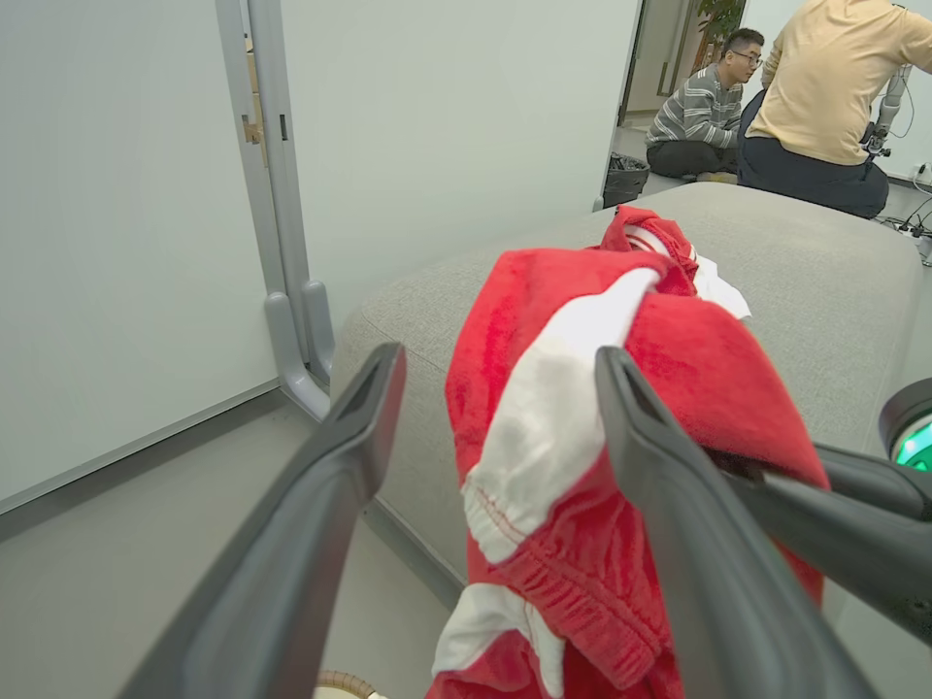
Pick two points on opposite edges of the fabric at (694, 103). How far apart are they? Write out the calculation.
Real size ≈ 32.7 cm
Edges: (692, 139), (696, 72)
Apparent size = √((696 - 692)² + (139 - 72)²) = 67 px
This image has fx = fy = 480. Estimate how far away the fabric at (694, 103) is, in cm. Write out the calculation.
Distance = focal length × real size / apparent size = 480 × 32.7 / 67 = 234.3 cm
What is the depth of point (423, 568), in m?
0.63
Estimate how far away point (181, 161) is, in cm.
58.3
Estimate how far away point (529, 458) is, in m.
0.11
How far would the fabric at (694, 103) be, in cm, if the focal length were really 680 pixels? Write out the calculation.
Distance = focal length × real size / apparent size = 680 × 32.7 / 67 = 331.9 cm
